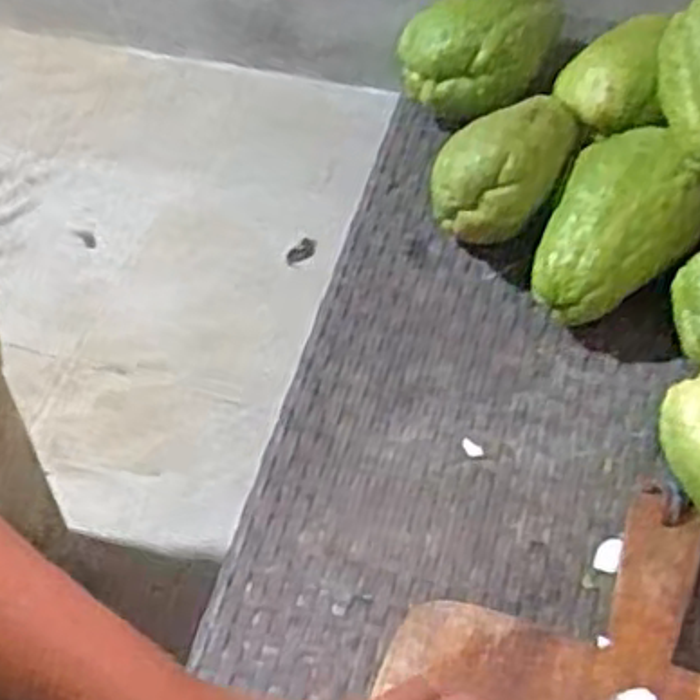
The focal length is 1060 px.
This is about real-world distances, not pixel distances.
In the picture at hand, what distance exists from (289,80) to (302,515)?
4.736 ft

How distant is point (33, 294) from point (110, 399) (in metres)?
0.233

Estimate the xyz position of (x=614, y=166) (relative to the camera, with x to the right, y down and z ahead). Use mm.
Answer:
(162, -111, 661)

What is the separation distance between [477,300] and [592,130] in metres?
0.140

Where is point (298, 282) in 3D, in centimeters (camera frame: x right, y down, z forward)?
(-8.1, -10.4, 166.9)

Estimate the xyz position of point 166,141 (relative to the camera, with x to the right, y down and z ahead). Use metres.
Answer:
(-0.317, -0.357, 1.860)

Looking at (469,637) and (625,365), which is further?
(625,365)

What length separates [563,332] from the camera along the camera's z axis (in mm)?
675

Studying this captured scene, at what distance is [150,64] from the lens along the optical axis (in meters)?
1.964

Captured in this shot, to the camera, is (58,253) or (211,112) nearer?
(58,253)

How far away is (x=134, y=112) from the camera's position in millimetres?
1897

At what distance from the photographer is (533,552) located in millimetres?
588

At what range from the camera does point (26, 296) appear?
5.352ft

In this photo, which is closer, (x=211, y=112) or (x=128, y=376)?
(x=128, y=376)

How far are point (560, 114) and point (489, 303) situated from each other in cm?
13.3

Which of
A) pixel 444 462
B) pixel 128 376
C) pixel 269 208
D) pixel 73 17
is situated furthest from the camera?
pixel 73 17

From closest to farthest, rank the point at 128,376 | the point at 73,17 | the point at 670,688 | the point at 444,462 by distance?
the point at 670,688
the point at 444,462
the point at 128,376
the point at 73,17

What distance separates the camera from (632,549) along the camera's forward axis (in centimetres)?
57.3

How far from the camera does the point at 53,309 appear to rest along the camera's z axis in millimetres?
1635

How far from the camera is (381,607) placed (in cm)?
56.9

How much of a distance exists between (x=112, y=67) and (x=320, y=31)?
395mm

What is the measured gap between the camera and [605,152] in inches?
26.94
